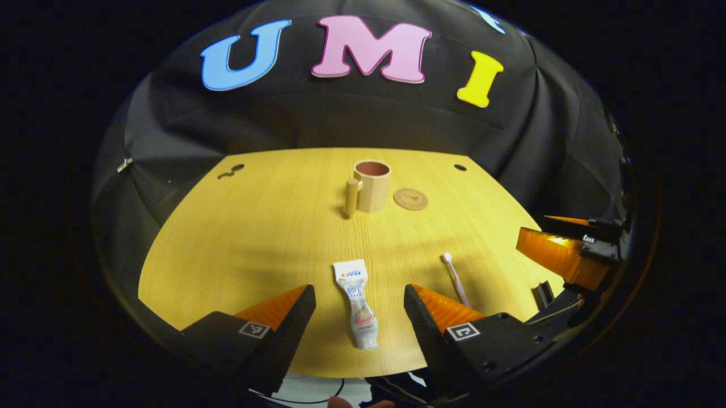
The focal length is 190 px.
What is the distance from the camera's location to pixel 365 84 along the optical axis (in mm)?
443

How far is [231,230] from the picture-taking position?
0.31 m

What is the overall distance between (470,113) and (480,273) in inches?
25.79

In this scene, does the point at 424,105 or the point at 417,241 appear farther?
the point at 424,105

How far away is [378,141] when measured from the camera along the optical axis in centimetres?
64.1

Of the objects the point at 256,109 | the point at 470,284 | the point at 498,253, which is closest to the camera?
the point at 470,284

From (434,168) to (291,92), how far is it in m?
0.57

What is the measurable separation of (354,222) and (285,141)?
47.5 centimetres

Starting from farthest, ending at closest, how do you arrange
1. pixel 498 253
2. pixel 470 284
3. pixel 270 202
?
pixel 270 202
pixel 498 253
pixel 470 284

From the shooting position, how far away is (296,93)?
0.44 metres

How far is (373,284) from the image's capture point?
258mm

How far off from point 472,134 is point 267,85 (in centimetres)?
80.5

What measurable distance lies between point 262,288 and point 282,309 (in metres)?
0.18

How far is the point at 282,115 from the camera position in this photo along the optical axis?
498 mm

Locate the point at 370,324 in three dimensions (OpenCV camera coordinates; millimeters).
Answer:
(9, 159, 175)

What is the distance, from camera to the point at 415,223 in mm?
373

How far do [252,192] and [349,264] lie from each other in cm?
34.8

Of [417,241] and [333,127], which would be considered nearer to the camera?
[417,241]

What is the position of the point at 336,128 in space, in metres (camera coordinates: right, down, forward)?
(-0.090, -0.318, 0.577)

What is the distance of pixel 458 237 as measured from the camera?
13.61 inches

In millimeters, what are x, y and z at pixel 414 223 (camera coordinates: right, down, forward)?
(112, 37, 372)

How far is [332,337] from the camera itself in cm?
18.2
